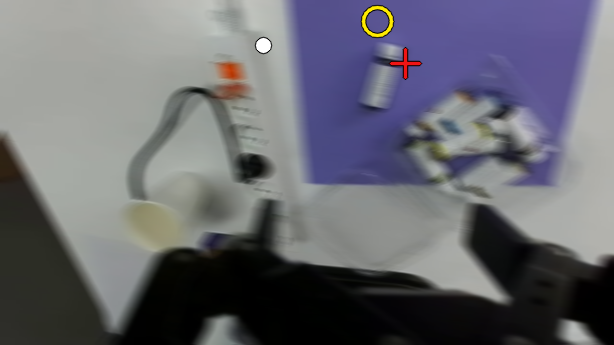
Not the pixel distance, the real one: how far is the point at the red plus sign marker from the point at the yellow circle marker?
Approximately 0.059 m
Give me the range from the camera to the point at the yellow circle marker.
Approximately 0.406 m
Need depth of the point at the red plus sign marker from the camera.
Approximately 0.423 m
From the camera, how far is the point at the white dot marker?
Approximately 0.441 m
